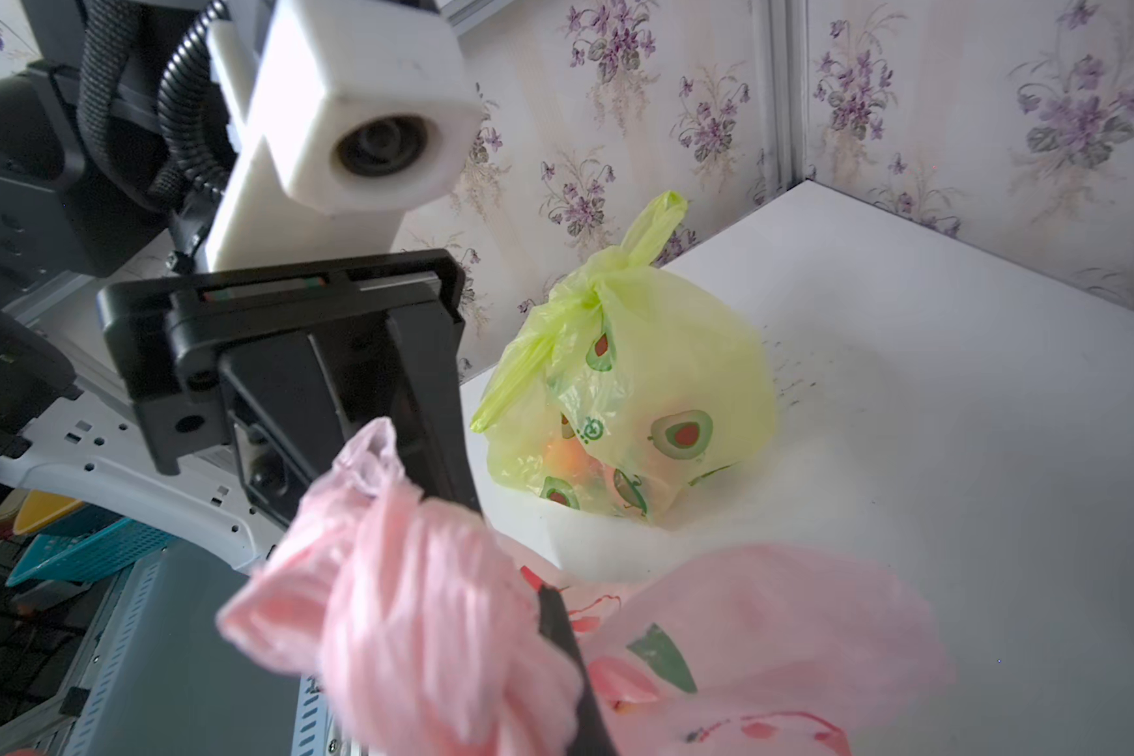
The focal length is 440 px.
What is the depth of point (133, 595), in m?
0.705
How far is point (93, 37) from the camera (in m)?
0.129
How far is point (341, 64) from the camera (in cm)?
7.4
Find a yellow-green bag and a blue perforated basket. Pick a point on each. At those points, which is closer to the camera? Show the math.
Yellow-green bag: at (628, 397), depth ~ 33.9 cm
Blue perforated basket: at (86, 557), depth ~ 69.7 cm
Compare the depths: 33.9 < 69.7
Answer: yellow-green bag
